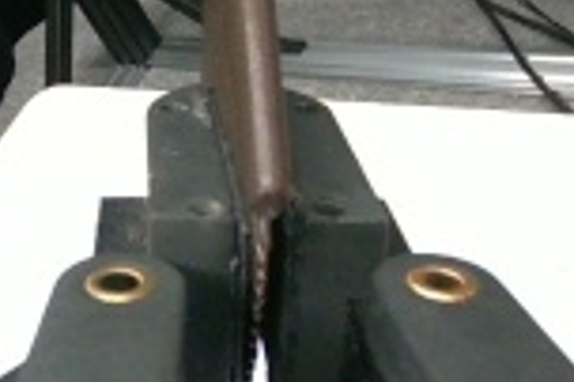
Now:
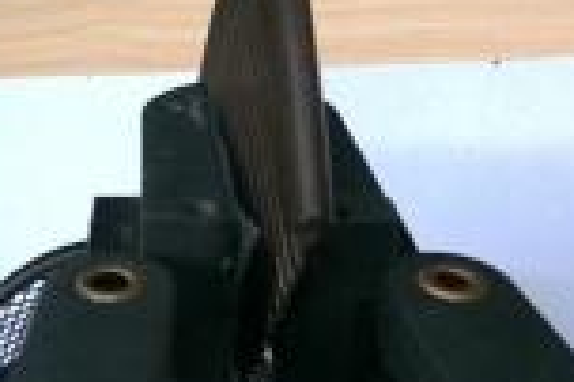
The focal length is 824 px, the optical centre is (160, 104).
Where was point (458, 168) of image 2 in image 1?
hidden
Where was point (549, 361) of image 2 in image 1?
on the gripper
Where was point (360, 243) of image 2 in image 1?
on the gripper
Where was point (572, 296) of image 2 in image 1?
out of view
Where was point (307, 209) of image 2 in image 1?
on the gripper
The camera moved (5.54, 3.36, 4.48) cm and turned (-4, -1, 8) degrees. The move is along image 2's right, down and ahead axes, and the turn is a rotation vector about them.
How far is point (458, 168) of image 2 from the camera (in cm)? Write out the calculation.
Same point in image 1: hidden, so can't triangulate
Depth by eye ≈ 26.6 cm
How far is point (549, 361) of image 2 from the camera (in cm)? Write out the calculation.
Same point in image 1: it moves with the camera, so can't triangulate
Depth by eye ≈ 6.5 cm
